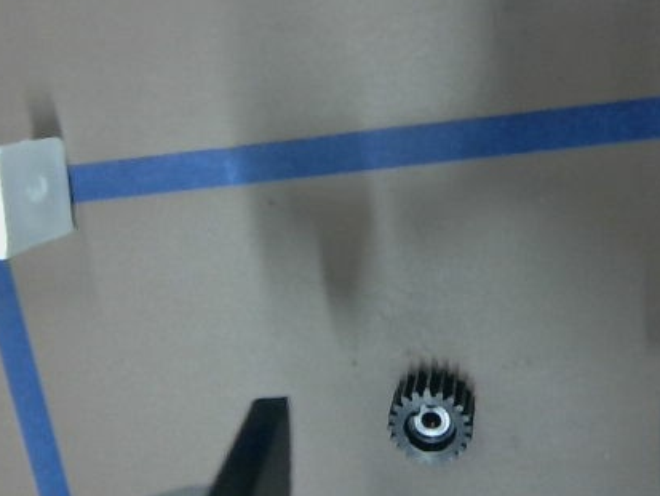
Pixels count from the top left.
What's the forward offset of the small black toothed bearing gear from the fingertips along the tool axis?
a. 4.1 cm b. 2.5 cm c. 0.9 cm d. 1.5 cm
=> b
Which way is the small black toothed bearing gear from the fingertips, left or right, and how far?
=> 0.9 cm to the left
